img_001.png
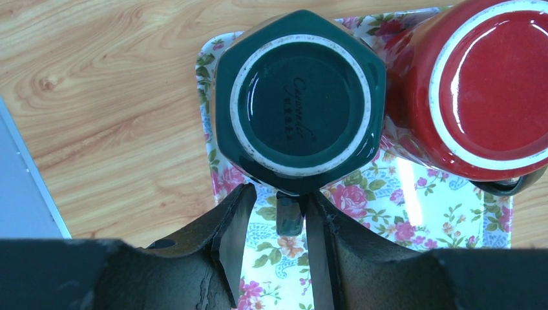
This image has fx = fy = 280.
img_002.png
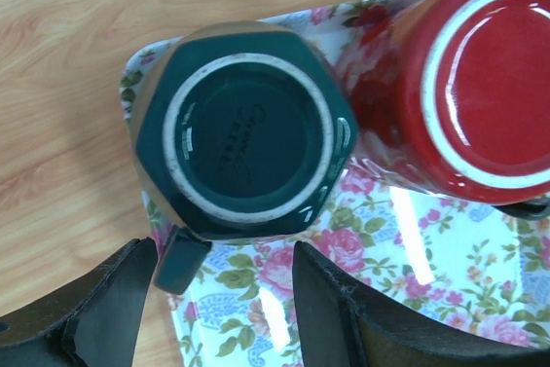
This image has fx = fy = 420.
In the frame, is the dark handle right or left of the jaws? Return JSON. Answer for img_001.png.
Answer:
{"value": "right"}
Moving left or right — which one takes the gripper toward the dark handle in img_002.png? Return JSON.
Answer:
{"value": "left"}
